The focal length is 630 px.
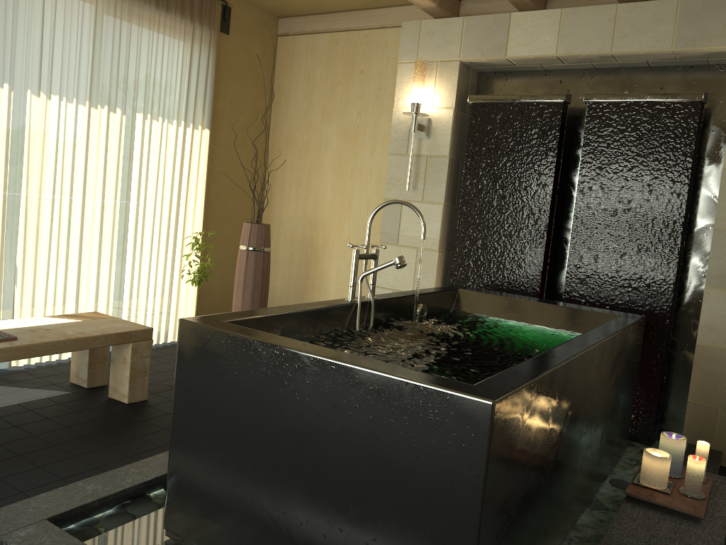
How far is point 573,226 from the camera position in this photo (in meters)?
3.69

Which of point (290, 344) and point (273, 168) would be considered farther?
point (273, 168)

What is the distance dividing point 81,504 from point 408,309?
1.65 m

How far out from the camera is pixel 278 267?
532cm

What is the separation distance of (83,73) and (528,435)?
3435 millimetres

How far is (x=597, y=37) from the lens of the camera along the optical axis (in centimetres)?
358

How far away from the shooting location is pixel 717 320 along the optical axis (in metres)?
3.28

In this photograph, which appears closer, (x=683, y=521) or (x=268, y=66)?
(x=683, y=521)

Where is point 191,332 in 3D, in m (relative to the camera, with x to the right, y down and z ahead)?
(-0.54, 0.22, 1.98)

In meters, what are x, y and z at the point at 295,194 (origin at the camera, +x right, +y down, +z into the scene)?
(-0.56, -0.56, 5.21)

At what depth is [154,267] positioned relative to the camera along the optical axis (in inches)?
177

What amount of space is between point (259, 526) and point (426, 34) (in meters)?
3.33

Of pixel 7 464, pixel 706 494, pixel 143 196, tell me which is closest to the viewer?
pixel 706 494

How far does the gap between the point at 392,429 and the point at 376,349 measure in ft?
2.53

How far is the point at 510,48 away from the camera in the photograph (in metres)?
3.85

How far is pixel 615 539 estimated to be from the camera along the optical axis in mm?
1984

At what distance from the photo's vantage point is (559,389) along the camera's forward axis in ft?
6.33

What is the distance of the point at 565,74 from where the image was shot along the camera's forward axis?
3.98 metres

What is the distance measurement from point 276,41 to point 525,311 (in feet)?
10.7

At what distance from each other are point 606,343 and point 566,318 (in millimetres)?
811

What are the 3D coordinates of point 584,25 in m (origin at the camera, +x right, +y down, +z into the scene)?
(1.27, -1.36, 3.62)

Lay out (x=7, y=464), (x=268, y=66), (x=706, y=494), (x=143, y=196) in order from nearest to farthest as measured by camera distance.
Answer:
(x=706, y=494)
(x=7, y=464)
(x=143, y=196)
(x=268, y=66)

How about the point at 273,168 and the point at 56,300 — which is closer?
the point at 56,300
